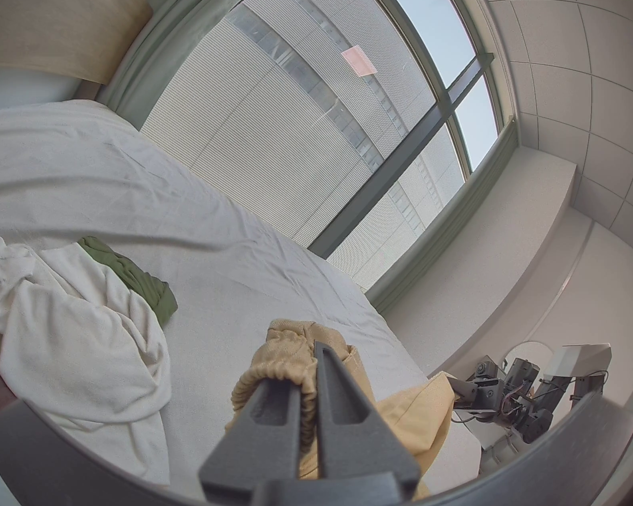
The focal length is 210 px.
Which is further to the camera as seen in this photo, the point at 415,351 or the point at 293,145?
the point at 415,351

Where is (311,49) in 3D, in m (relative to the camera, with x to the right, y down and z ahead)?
(-0.011, -1.150, 0.853)

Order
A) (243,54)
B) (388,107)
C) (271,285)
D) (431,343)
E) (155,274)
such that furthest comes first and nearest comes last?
(431,343)
(388,107)
(243,54)
(271,285)
(155,274)

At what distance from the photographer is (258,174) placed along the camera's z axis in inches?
44.97

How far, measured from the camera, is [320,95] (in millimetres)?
1032

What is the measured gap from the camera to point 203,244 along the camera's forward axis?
1.546 feet

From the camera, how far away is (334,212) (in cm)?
153.8

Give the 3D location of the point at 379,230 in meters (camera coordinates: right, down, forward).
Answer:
(0.516, -0.179, 1.663)

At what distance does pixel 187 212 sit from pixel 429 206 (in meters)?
1.934

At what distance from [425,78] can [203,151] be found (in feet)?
5.617

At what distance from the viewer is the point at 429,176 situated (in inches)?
62.89

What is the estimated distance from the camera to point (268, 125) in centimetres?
101.5

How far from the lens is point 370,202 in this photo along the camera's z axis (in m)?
1.435

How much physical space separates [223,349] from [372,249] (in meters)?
1.580

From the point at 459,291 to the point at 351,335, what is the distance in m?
1.606

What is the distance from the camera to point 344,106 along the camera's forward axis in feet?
3.669

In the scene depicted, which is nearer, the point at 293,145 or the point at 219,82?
the point at 219,82

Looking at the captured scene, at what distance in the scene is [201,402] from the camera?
203 millimetres

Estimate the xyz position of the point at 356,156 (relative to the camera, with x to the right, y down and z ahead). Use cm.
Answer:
(28.8, -67.6, 135.2)

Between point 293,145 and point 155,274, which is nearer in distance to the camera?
point 155,274

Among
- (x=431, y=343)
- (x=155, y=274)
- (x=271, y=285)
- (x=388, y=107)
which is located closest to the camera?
(x=155, y=274)

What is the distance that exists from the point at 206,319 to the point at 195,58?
47.64 inches

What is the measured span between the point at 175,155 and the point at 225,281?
89.7 centimetres
